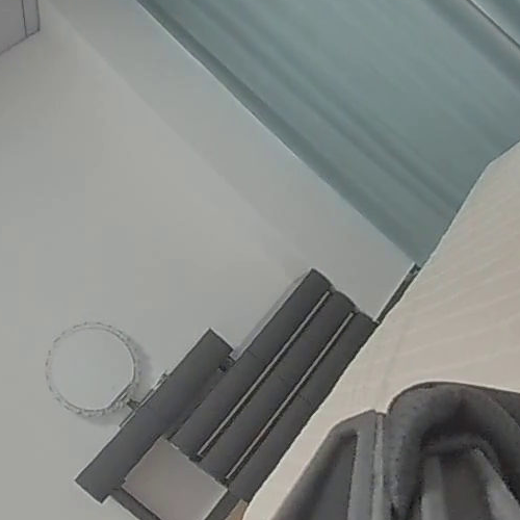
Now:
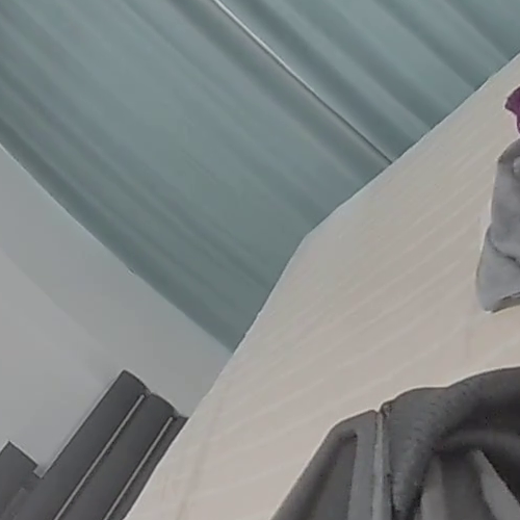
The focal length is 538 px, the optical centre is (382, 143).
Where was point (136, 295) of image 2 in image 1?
[326, 201]
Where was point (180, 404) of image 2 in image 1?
[363, 303]
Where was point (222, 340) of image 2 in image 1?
[407, 253]
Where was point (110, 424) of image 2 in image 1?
[297, 317]
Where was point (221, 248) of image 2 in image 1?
[406, 164]
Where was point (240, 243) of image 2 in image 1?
[425, 161]
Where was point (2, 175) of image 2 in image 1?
[204, 92]
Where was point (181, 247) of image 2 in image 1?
[369, 160]
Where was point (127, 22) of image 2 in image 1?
out of view
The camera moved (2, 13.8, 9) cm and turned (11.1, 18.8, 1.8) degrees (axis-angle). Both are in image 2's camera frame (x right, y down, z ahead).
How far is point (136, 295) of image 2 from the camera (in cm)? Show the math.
In image 1: (326, 201)
Lens distortion: too large to triangulate
Estimated depth: about 266.9 cm
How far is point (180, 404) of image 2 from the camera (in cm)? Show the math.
In image 1: (363, 303)
Lens distortion: too large to triangulate
Estimated depth: about 250.1 cm
